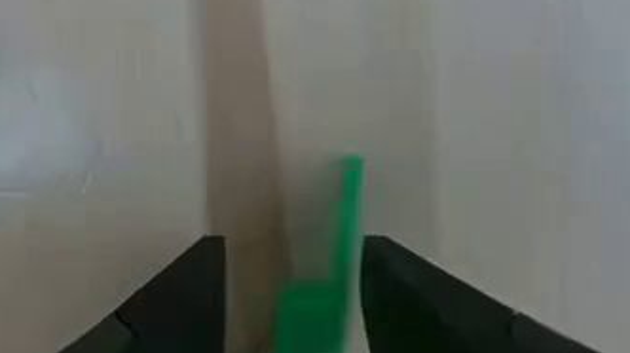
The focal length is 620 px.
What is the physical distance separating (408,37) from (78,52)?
0.206 feet

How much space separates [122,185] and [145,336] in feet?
0.169

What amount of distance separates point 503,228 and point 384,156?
0.094ft

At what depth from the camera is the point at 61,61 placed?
4.27 inches

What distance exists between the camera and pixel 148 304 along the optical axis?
0.246ft

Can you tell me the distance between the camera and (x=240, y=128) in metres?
0.116

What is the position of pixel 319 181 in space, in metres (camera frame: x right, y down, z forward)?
(0.001, 0.001, 0.120)

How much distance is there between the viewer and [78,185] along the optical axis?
0.111 meters

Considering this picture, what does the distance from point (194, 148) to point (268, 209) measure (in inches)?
0.72

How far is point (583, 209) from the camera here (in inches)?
5.15

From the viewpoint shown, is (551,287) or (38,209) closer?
(38,209)

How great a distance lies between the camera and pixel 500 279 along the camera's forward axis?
129mm

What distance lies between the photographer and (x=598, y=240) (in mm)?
132

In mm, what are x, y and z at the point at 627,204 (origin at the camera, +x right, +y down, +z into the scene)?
(63, 5, 132)

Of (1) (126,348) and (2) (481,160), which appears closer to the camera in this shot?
(1) (126,348)

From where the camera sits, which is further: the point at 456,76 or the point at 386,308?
the point at 456,76

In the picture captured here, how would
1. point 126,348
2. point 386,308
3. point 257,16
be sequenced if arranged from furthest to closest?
point 257,16
point 386,308
point 126,348

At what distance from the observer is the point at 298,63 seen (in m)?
0.117

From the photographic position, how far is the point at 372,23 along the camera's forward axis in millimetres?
119

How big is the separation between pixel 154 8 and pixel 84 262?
0.163 ft

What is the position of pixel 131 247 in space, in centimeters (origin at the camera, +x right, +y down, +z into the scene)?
(-3.5, 1.4, 11.4)

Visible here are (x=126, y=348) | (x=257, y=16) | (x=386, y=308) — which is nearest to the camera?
(x=126, y=348)

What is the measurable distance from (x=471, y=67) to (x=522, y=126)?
0.052 ft
